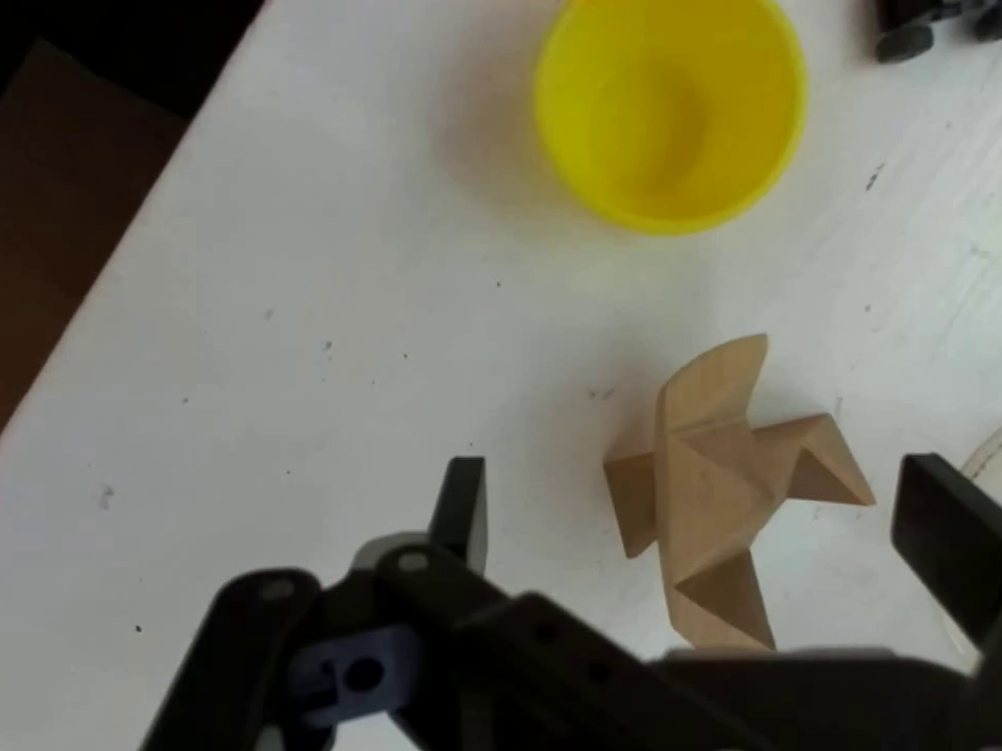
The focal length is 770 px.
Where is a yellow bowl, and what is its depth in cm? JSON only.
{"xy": [669, 105], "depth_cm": 19.0}
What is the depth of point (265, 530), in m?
0.20
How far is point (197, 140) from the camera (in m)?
0.19
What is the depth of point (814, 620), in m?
0.21
